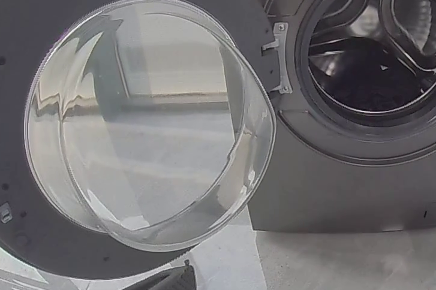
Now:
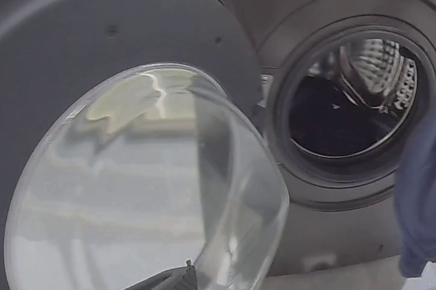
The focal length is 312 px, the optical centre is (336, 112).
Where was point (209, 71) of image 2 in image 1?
[200, 6]
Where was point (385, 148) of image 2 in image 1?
[423, 103]
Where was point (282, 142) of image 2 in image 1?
[307, 90]
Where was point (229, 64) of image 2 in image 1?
[225, 3]
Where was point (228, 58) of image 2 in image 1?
out of view
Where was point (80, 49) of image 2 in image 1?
out of view
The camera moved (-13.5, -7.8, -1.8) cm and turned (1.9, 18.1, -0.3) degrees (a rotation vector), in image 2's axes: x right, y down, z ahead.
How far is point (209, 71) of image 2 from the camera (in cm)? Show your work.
Same point in image 1: (200, 6)
Lens distortion: too large to triangulate
Depth by eye ≈ 30.7 cm
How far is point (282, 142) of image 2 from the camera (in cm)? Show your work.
Same point in image 1: (307, 90)
Lens distortion: small
Corrected for the turn = (307, 90) rotated by (-1.9, -18.1, 0.3) degrees = (201, 99)
Shift in x = 201 − 282 = -81 px
Pixels from centre = 201 − 336 = -135 px
Depth = (focal length × move right − pixels from centre × move ahead) / shift = (312 × (-13.5) − (-135) × (-1.8)) / (-81) = (-4212 − 243) / (-81) = -4455 / (-81) = 55.0 cm
